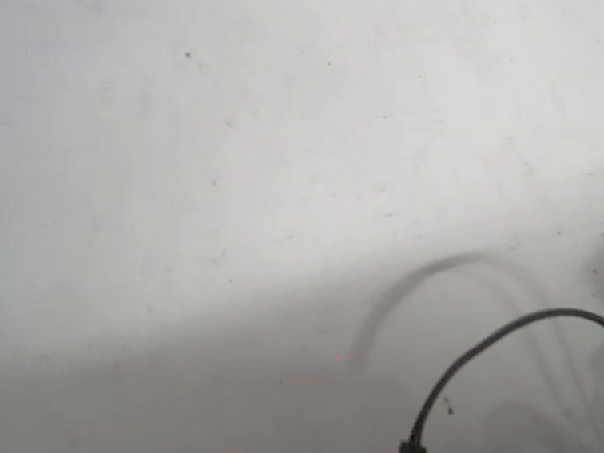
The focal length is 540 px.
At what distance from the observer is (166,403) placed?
0.110m

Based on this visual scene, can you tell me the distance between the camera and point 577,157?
159mm

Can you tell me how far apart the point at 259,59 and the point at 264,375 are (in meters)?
0.075

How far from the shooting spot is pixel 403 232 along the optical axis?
135 millimetres

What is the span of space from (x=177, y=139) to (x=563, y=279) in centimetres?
10.7

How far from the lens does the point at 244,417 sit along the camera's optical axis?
0.368ft

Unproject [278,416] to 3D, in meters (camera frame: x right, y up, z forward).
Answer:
(-0.004, -0.037, 0.113)

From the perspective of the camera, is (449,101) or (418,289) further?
(449,101)

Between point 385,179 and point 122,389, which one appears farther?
point 385,179

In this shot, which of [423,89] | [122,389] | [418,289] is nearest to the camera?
[122,389]

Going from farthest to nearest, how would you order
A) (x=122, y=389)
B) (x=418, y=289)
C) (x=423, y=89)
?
(x=423, y=89) > (x=418, y=289) > (x=122, y=389)

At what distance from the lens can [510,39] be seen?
0.169 metres

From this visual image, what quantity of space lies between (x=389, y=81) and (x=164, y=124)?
0.063 metres

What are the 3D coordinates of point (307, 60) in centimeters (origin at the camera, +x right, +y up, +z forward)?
(0.2, 4.2, 14.6)

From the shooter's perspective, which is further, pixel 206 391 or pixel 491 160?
pixel 491 160

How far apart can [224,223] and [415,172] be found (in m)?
0.052

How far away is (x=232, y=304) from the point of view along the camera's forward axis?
0.119m

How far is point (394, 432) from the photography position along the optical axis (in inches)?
4.65

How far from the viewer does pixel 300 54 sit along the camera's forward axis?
0.146 m

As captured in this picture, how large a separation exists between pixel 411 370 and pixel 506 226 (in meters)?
0.048

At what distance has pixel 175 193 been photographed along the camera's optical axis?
0.408 ft

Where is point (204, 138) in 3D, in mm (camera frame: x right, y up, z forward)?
(-22, 19, 131)
